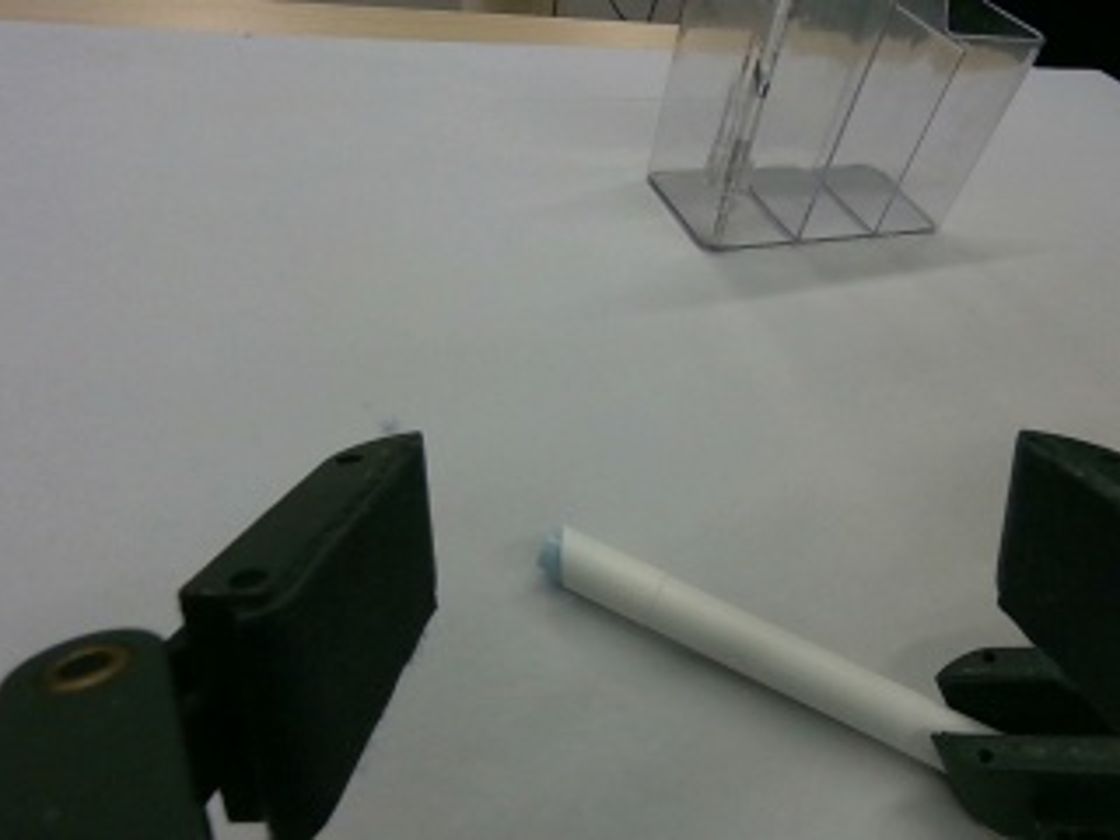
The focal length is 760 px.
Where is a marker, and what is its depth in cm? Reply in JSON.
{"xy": [897, 715], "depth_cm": 16.2}
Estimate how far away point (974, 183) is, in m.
0.394
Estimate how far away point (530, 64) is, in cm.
38.0
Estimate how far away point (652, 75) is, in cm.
40.5
